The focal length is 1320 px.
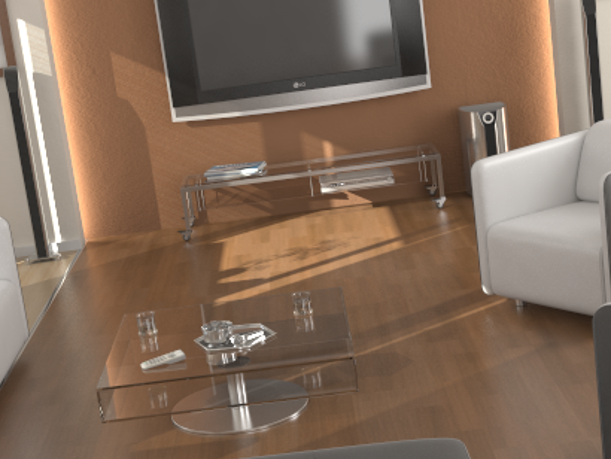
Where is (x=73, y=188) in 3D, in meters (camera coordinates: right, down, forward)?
(-1.43, -0.25, 8.09)

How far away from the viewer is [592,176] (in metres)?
5.98

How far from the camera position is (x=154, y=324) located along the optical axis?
509cm

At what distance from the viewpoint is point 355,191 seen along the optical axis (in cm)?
831

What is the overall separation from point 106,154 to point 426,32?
6.94ft

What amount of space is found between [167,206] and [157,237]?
0.28 meters

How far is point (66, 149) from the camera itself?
8.01 m

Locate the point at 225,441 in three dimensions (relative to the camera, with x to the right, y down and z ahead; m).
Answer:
(-0.29, 0.76, 4.72)

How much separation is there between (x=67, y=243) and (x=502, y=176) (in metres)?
3.26

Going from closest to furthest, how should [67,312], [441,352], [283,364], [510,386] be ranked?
[283,364]
[510,386]
[441,352]
[67,312]

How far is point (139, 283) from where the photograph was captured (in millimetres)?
7067

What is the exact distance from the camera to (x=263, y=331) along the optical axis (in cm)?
489

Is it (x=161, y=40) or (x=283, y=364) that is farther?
(x=161, y=40)

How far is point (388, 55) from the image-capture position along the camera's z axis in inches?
316

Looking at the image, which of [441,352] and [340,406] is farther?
[441,352]

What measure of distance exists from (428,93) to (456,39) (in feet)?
1.20

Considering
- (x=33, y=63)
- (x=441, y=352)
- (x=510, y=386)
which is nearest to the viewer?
(x=510, y=386)

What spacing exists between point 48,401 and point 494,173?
213cm

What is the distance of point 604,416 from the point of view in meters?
3.66

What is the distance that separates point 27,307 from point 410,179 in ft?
8.05

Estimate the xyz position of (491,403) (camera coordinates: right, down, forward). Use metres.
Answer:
(0.67, 0.62, 4.77)

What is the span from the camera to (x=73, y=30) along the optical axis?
8044 mm

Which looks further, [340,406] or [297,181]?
[297,181]
